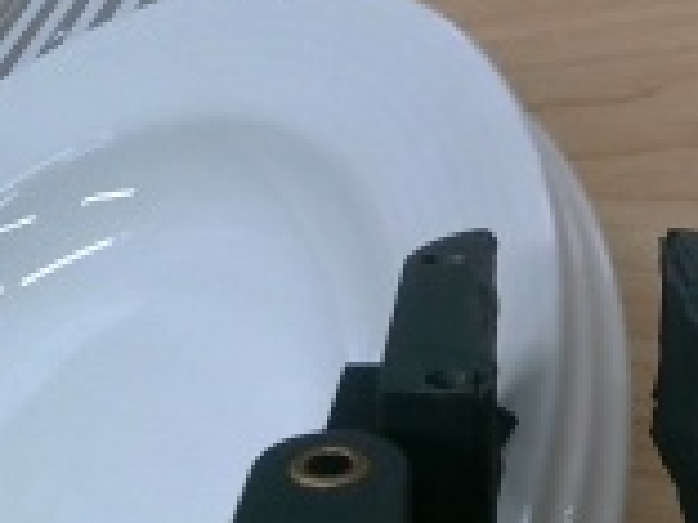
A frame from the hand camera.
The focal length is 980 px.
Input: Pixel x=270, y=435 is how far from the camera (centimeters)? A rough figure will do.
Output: about 17 cm
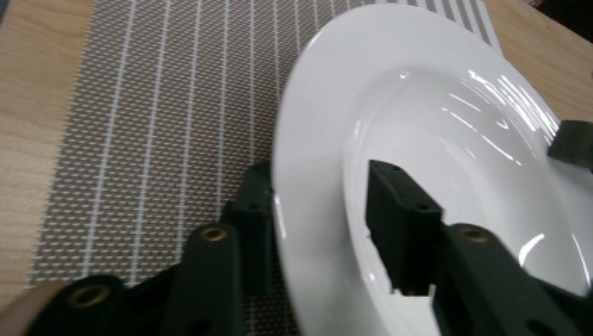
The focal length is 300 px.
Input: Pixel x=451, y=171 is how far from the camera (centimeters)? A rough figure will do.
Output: about 17 cm
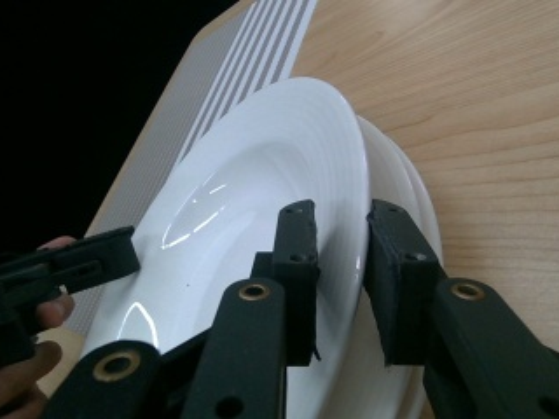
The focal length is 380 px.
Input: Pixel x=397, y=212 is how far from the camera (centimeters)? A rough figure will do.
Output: about 9 cm
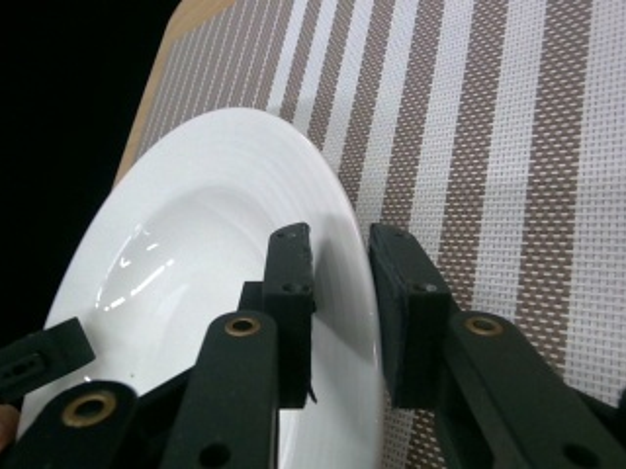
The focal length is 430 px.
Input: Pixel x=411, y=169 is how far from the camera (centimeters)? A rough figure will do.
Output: about 14 cm
